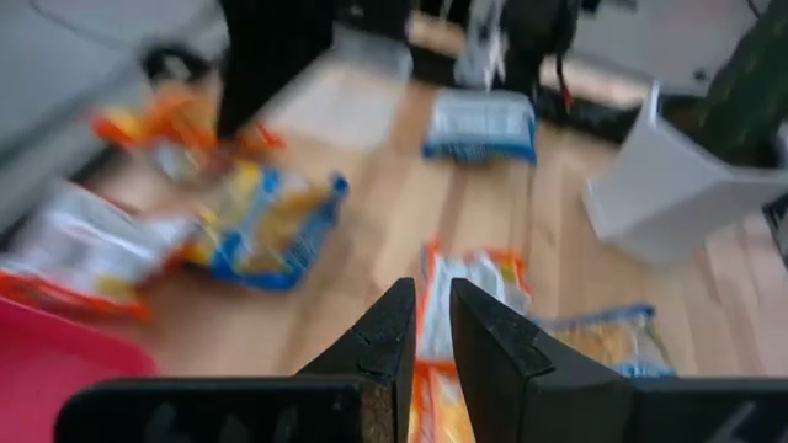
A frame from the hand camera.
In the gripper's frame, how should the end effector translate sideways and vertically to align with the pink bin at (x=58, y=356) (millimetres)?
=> Left: 247 millimetres; down: 124 millimetres.
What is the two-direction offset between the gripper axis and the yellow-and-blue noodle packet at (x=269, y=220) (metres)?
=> Left: 0.118 metres; down: 0.054 metres.
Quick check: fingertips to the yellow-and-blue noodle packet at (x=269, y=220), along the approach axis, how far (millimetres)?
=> 216 millimetres.
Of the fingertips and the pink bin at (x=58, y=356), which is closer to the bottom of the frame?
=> The pink bin at (x=58, y=356).
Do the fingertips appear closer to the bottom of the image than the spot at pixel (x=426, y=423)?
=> Nope.
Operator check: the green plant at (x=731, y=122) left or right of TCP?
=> Right.
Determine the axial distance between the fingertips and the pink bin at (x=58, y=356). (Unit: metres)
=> 0.130 metres.
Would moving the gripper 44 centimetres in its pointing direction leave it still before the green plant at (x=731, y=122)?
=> Nope.
